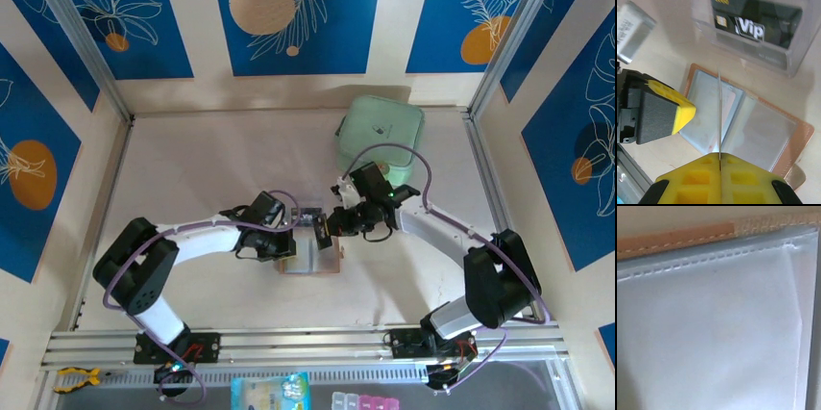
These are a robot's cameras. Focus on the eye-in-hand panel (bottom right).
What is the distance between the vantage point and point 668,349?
0.275 ft

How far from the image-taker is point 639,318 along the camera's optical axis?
0.256 ft

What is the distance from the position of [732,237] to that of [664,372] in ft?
0.115

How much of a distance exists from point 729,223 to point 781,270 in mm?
17

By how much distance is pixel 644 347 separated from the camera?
81mm

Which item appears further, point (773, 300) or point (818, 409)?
point (818, 409)

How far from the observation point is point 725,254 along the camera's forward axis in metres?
0.087

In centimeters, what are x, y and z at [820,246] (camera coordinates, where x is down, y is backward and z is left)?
(-1.5, -10.4, -2.5)

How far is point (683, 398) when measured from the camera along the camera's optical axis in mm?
89

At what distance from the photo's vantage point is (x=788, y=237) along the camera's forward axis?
95mm

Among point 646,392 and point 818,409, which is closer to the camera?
point 646,392

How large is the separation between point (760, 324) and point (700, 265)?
0.88 inches

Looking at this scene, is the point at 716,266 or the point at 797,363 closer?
the point at 716,266

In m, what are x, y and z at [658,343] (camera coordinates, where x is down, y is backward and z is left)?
(0.007, -0.082, 0.012)

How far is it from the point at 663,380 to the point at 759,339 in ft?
0.083

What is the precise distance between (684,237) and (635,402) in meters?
0.037

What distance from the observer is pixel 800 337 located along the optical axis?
0.105 m

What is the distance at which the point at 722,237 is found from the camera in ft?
0.316

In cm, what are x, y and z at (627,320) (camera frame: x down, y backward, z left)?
(0.2, -7.7, 1.7)

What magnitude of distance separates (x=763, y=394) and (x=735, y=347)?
18 millimetres

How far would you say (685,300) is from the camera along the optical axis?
0.273ft
